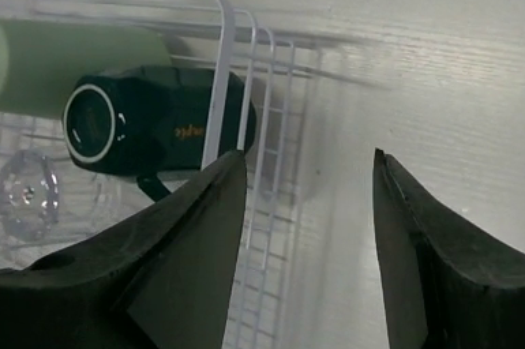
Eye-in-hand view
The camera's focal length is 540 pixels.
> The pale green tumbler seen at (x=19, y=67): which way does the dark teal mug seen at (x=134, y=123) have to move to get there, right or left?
Left
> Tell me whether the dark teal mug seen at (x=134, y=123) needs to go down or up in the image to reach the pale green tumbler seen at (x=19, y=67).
Up
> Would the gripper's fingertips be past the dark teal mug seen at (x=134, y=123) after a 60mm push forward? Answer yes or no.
No
